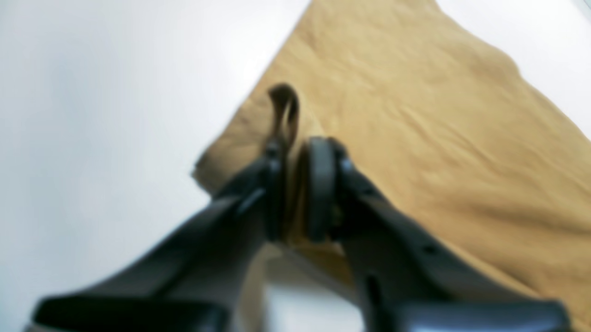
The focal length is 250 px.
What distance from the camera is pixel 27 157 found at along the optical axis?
138 mm

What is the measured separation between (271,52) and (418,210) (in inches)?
6.29

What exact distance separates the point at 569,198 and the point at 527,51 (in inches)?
5.78

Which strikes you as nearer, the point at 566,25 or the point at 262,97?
the point at 262,97

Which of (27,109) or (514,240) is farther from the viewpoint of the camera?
(514,240)

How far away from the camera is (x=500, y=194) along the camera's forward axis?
0.665ft

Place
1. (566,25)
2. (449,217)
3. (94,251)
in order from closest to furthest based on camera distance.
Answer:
(94,251) < (449,217) < (566,25)

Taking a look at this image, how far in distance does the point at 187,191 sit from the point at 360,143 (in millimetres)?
121

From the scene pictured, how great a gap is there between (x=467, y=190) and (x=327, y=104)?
0.129 meters

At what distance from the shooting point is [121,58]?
16.2 centimetres

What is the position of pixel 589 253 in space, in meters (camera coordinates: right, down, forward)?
(0.249, 0.074, 0.210)

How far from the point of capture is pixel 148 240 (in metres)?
0.140

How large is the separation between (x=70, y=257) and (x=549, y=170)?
0.359 meters

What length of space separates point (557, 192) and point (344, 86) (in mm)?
212

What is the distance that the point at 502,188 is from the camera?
0.672ft

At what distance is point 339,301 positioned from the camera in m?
0.152

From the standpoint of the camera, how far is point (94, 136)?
0.148 metres

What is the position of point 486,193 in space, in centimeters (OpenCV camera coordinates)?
(14.9, 2.0, 20.0)

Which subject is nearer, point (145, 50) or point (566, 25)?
point (145, 50)

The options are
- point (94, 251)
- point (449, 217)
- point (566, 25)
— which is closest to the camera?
point (94, 251)

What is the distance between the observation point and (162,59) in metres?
0.167

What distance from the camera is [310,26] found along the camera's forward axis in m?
0.199

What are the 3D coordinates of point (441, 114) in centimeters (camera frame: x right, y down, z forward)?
(11.8, -4.6, 20.9)
